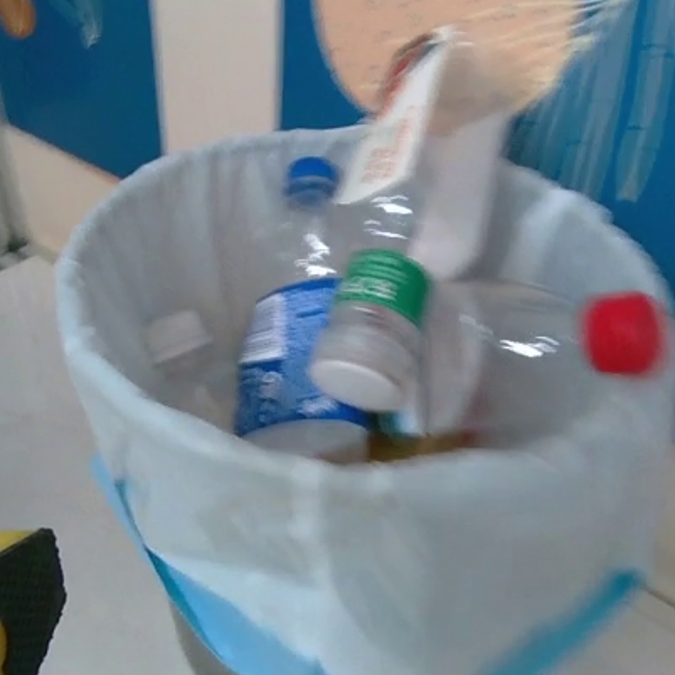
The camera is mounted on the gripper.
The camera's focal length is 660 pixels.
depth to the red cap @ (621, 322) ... 23.8 centimetres
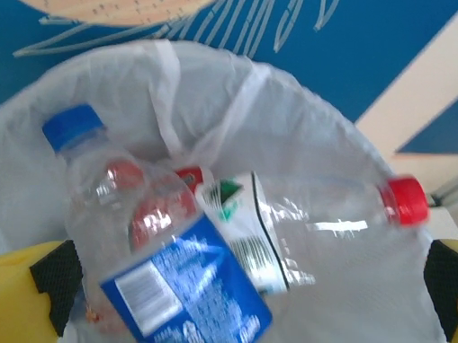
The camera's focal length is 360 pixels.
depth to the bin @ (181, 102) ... 26.8 centimetres
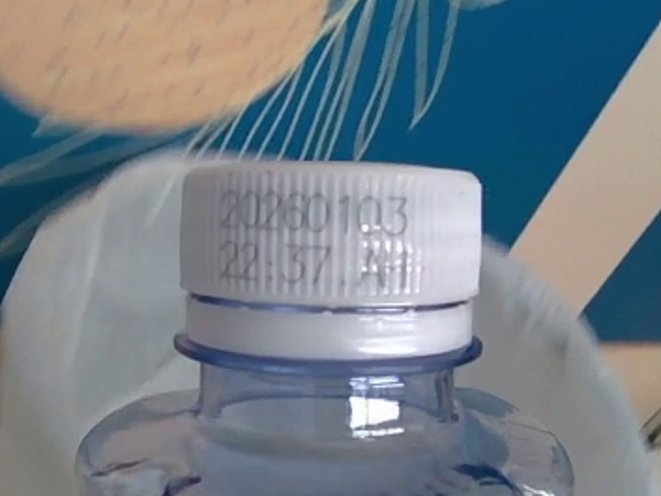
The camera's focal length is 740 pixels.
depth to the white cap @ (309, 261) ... 7.3 centimetres
